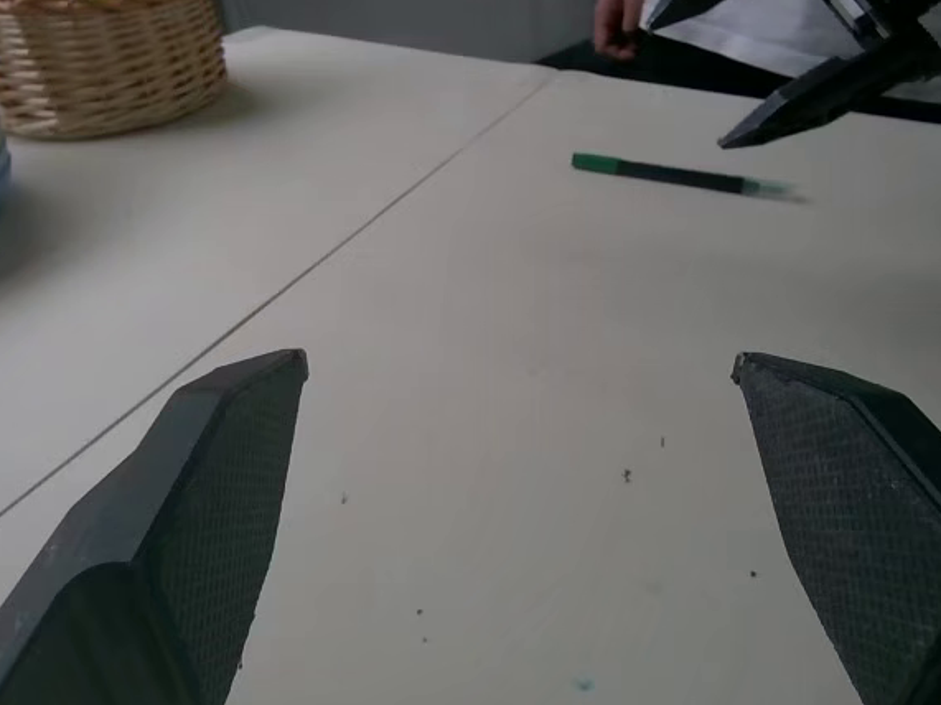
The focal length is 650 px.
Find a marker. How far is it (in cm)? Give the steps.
Pixel: (664, 175)
Endpoints: (570, 159), (807, 196)
Size in pixels = √((807 − 570)² + (196 − 159)²) = 240 px
Physical size ≈ 14.5 cm
Depth = focal length × physical size ÷ size in pixels = 650 × 14.5 ÷ 240 = 39.3 cm
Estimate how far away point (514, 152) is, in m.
0.442
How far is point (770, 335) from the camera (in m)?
0.280
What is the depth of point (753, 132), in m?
0.267
